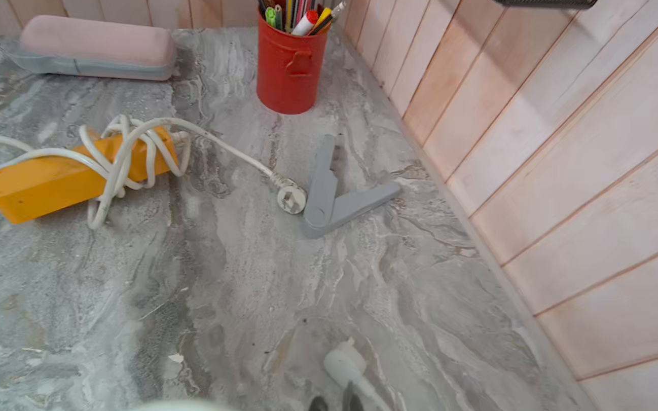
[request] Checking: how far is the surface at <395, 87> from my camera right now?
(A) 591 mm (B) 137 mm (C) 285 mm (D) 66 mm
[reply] (A)
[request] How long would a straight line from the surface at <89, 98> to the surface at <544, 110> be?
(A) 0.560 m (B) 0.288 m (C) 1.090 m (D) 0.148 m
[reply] (A)
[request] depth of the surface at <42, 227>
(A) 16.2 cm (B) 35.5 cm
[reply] (B)
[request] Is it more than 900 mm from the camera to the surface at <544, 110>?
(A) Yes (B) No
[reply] (B)
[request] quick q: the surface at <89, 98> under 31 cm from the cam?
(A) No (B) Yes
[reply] (A)
